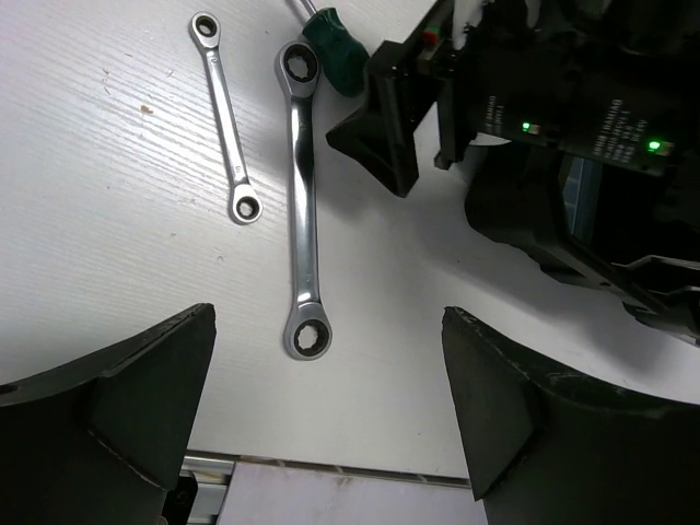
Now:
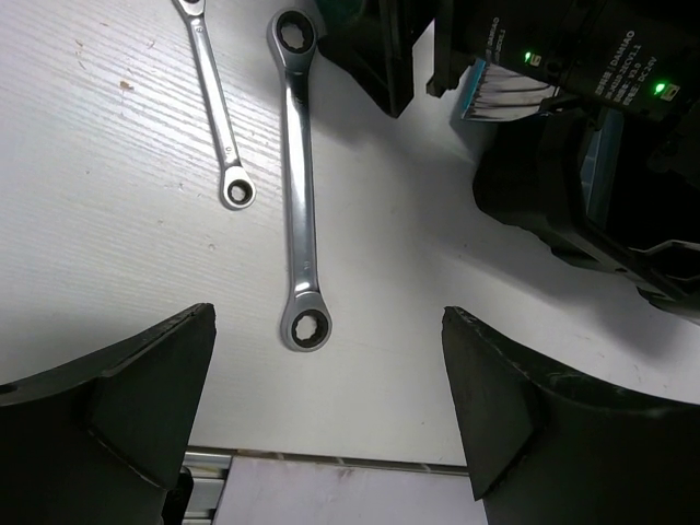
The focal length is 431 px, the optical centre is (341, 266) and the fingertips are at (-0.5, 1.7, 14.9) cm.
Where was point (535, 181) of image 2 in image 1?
[522, 200]
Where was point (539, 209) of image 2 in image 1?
[526, 225]
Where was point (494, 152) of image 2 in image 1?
[485, 174]
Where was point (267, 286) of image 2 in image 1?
[271, 296]
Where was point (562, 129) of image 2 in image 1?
[546, 155]
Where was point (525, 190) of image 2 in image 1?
[513, 209]
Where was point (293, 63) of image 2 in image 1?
[298, 91]
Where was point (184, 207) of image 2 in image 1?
[195, 221]
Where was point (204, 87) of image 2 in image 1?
[217, 111]
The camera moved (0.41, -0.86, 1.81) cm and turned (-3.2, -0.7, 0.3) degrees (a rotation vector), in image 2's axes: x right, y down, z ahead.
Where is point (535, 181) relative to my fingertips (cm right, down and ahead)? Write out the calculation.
Match in image 1: (522, 200)
Lens distortion: small
With the camera's turn undone = (522, 200) rotated by (3.2, 0.7, -0.3) degrees = (530, 174)
Disparity in y = 174 - 181 = -7 px, too small to triangulate
Estimated depth ≈ 30.6 cm
Right of the camera = (x - centre x) * depth / focal length = (535 - 341) * 30.6 / 431 = 13.8 cm
Down from the camera = (y - centre y) * depth / focal length = (181 - 266) * 30.6 / 431 = -6.0 cm
Offset = (right, down, depth) - fingertips = (13.8, -6.0, 30.6) - (-0.5, 1.7, 14.9) = (14.3, -7.7, 15.7) cm
Would closing now pinch that exact spot? no
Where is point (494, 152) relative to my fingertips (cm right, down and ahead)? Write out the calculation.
Match in image 1: (485, 174)
Lens distortion: small
With the camera's turn undone = (485, 174) rotated by (3.2, 0.7, -0.3) degrees = (492, 147)
Disparity in y = 147 - 152 = -5 px, too small to triangulate
Estimated depth ≈ 35.1 cm
Right of the camera ≈ 12.6 cm
Down from the camera ≈ -9.4 cm
Offset = (right, down, depth) - fingertips = (12.6, -9.4, 35.1) - (-0.5, 1.7, 14.9) = (13.1, -11.1, 20.2) cm
Would closing now pinch that exact spot? no
